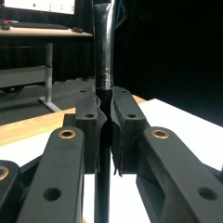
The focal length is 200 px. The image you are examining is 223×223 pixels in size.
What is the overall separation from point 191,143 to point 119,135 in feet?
1.41

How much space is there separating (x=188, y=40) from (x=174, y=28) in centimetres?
11.8

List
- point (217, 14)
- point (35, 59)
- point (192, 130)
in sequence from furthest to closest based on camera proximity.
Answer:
1. point (35, 59)
2. point (217, 14)
3. point (192, 130)

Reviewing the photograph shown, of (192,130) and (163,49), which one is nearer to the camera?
(192,130)

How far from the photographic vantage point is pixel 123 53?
144.3 cm

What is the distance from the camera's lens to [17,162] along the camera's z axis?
12.49 inches

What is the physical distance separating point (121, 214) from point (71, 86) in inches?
90.78

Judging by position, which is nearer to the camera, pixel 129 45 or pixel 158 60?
pixel 158 60

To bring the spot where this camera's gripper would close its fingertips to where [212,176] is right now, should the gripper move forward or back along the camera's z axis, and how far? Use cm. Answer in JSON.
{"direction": "back", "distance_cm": 5.3}

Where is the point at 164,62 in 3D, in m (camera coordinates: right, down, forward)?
(0.310, -0.288, 1.233)

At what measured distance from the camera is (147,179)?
0.255 feet

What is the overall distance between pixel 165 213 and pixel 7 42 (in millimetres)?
1133

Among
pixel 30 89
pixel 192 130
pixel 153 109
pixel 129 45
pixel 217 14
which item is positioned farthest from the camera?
pixel 30 89

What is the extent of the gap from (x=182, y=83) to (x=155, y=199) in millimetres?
1159

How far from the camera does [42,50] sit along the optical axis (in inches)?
70.16

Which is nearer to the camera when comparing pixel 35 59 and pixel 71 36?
pixel 71 36

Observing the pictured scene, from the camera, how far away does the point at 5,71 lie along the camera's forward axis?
5.130 ft

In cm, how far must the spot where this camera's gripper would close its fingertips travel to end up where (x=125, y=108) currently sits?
2.4

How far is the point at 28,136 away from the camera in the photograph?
15.96 inches

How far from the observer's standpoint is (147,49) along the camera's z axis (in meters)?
1.33

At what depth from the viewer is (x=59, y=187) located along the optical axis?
5.1 centimetres

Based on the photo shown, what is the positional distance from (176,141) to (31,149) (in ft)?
1.08

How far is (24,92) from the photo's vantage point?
6.828ft

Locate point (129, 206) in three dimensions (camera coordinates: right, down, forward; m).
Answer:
(0.024, 0.133, 0.285)

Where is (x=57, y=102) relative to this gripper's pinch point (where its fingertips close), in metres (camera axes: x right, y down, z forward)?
(-0.542, -0.090, 1.859)

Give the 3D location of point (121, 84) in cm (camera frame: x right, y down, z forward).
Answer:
(6.8, -20.4, 152.5)

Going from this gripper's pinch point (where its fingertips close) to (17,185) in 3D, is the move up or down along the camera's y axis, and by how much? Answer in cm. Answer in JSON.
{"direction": "down", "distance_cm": 1.9}
